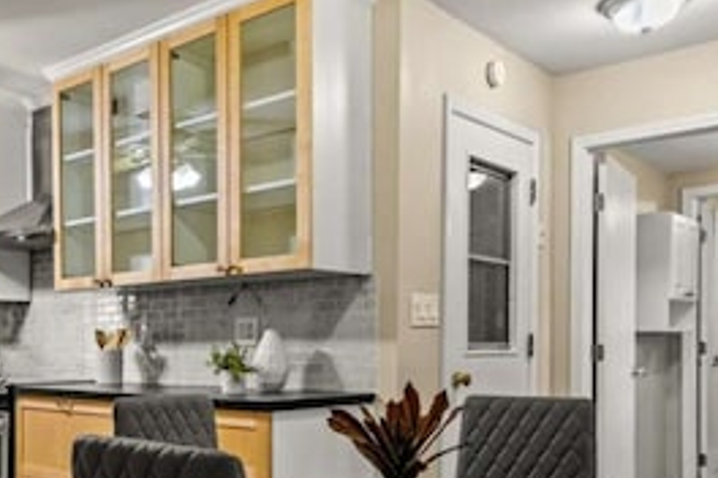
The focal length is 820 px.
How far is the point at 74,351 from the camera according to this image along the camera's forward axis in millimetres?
4477

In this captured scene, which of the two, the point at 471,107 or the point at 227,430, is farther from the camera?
the point at 471,107

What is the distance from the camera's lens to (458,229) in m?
3.73

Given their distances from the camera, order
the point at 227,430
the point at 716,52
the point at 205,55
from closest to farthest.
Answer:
the point at 227,430 < the point at 205,55 < the point at 716,52

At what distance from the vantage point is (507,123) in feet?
13.5

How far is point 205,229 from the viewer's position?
11.5 ft

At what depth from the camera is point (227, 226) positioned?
3.37m

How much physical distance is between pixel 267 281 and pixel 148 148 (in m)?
0.82

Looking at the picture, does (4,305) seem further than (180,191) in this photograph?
Yes

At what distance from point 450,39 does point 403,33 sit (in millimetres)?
374

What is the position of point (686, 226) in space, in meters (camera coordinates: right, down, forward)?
(2.20, -0.03, 6.40)

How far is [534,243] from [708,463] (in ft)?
11.0

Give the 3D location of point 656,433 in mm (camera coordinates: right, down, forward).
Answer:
(2090, 1438, 6383)

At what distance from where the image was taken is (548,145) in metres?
4.49

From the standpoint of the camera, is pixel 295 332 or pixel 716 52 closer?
pixel 295 332

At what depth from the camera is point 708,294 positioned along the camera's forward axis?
7.11m

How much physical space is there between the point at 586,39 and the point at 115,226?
227 cm

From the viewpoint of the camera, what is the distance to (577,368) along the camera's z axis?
4.35 meters

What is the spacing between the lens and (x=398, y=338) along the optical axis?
3.30 metres

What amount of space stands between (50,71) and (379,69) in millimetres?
1764

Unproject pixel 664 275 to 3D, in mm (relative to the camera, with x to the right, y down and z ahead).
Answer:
(1964, 288, 6047)

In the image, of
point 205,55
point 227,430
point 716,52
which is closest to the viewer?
point 227,430

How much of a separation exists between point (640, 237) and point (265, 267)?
3653mm
